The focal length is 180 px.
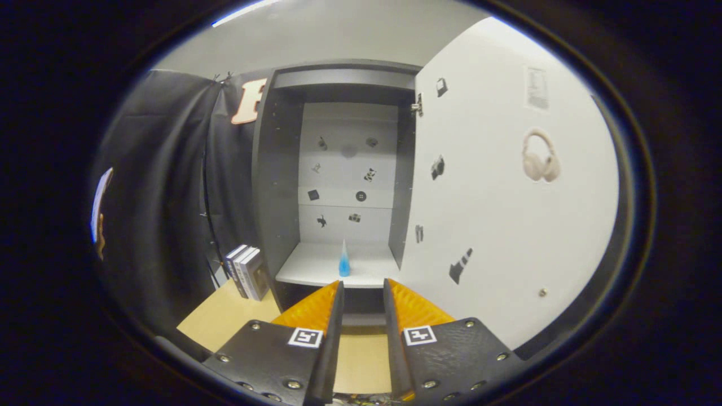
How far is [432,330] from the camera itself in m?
0.066

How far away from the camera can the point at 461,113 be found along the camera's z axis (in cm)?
20.8

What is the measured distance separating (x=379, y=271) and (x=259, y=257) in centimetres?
51.3

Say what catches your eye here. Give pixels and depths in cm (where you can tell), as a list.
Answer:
- cabinet (265, 186): 38.1 cm
- open door (507, 225)
- small blue cone (344, 260): 47.1 cm

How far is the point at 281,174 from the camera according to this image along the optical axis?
1.552 feet

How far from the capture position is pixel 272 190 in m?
0.423

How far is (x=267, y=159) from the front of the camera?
0.375 meters

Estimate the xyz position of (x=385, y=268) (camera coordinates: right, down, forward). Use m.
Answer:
(0.060, 0.194, 0.510)

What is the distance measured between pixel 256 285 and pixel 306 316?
0.734 meters

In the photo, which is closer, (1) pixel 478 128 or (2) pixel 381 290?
(1) pixel 478 128

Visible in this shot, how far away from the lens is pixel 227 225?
766 mm

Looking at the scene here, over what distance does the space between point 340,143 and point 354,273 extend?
1.605 feet

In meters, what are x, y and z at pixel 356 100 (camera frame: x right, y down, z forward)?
(-0.029, -0.425, 0.516)

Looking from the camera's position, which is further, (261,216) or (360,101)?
(360,101)

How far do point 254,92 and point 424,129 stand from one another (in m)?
0.842

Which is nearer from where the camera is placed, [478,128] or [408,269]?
[478,128]

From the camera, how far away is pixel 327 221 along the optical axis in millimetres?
670

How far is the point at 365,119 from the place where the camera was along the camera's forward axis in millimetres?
590
